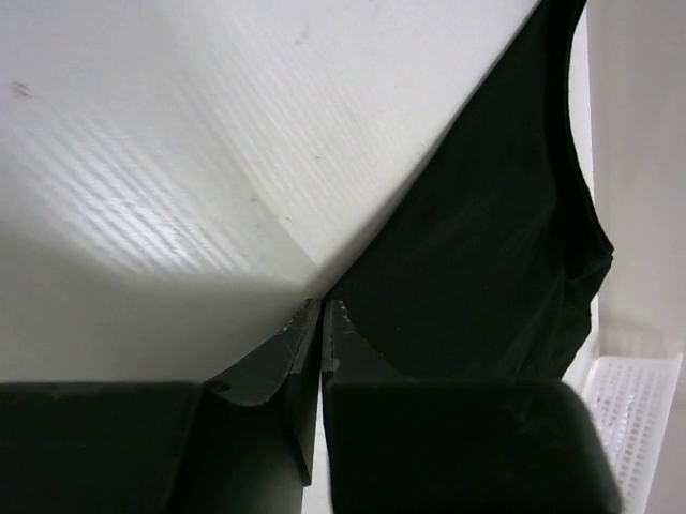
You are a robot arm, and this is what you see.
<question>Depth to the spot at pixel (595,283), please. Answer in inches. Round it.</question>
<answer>16</answer>
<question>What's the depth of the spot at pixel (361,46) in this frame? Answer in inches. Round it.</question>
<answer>6</answer>
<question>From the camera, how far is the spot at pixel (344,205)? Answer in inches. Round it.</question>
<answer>6</answer>
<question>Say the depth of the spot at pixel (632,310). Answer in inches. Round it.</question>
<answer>24</answer>
